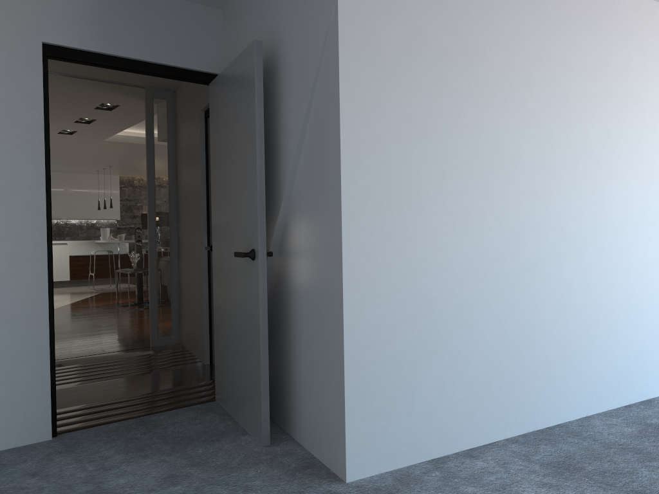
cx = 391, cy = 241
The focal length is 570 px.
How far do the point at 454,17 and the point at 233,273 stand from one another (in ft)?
5.93

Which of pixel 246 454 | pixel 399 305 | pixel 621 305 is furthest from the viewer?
pixel 621 305

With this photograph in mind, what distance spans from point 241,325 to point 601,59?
2555mm

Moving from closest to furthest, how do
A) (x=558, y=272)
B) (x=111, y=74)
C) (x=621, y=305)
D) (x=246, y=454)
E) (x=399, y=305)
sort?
(x=399, y=305) → (x=246, y=454) → (x=558, y=272) → (x=621, y=305) → (x=111, y=74)

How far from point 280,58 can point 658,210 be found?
8.13ft

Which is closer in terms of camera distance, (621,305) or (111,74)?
(621,305)

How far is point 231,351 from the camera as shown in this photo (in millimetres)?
3288

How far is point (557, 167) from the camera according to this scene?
3097mm

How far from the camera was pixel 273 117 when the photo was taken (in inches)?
117

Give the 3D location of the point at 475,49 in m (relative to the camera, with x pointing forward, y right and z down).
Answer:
(2.78, 0.41, -0.94)

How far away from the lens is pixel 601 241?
3295 millimetres

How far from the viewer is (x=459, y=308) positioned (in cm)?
273

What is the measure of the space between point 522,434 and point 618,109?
6.43 ft

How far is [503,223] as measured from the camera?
2.89 m

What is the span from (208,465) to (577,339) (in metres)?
2.03

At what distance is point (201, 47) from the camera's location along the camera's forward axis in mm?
3518

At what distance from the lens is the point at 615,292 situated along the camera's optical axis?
11.0 feet

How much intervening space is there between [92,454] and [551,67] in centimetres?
308

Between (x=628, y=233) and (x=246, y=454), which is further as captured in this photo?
(x=628, y=233)

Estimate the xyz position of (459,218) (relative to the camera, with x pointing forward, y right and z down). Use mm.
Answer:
(2736, 329, -111)

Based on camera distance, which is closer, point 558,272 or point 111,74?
point 558,272

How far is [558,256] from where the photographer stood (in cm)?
310

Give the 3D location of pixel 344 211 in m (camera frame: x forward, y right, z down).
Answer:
(2.40, -0.20, -0.13)
